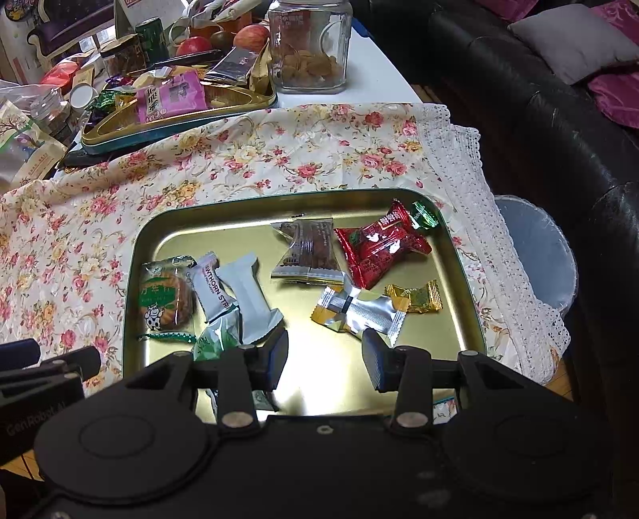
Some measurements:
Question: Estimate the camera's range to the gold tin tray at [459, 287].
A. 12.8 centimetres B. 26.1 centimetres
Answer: B

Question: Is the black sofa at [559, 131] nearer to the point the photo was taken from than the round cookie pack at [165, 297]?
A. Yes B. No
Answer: B

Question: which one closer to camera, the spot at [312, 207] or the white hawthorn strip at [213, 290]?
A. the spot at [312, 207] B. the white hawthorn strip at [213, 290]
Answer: B

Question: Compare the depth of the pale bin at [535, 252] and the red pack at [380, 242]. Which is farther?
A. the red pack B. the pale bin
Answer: B

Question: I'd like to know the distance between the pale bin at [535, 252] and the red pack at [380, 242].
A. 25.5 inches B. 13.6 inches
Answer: B

